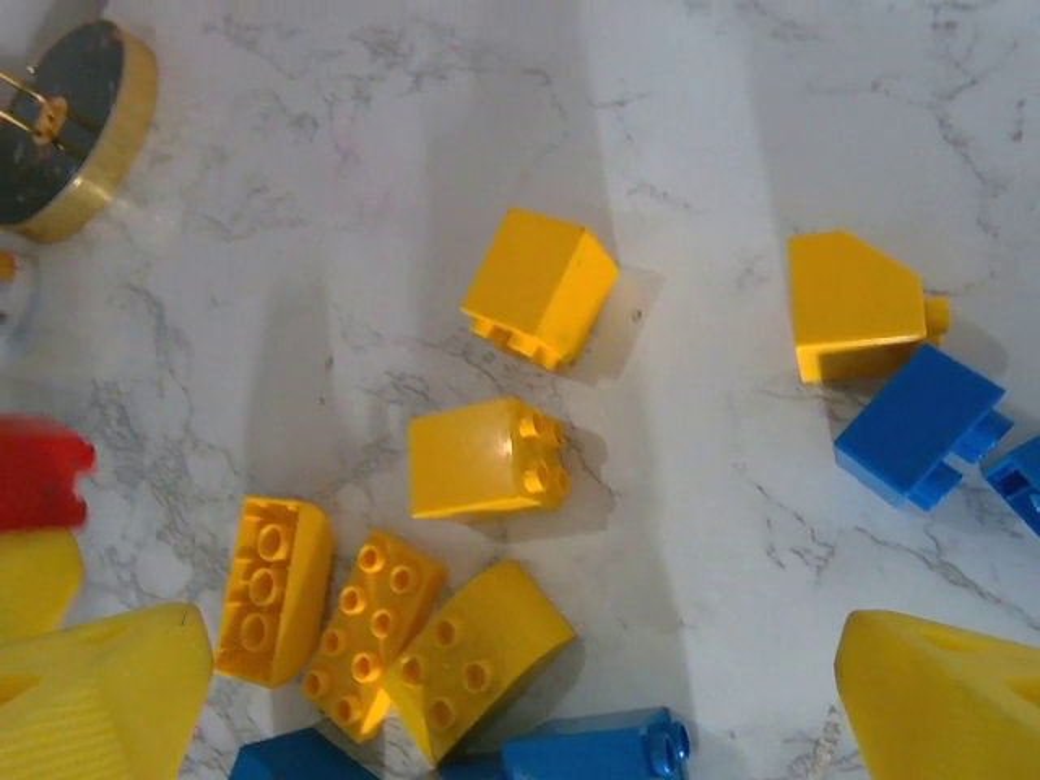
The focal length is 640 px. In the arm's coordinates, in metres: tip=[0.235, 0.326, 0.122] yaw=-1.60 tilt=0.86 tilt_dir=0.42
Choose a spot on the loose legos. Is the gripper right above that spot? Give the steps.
Loose legos: at (488, 462)
Spot straight below the gripper: (693, 627)
Offset right in the picture ≈ -0.049 m
Offset up in the picture ≈ 0.047 m
Picture right, in the arm's axes = (cos(yaw), sin(yaw)) = (cos(-1.60), sin(-1.60)) = (-0.029, -1.000)
Picture up, in the arm's axes = (-sin(yaw), cos(yaw)) = (1.000, -0.029)
Move = offset right * picture right + offset up * picture up = -0.049 * (-0.029, -1.000) + 0.047 * (1.000, -0.029) = (0.048, 0.048) m
Goal = tip + move = (0.235, 0.326) + (0.048, 0.048) = (0.283, 0.374) m
Distance to move = sqrt(0.048^2 + 0.048^2) = 0.068 m
Lined up (within 0.02 m)? 0.068 >= 0.02, so no
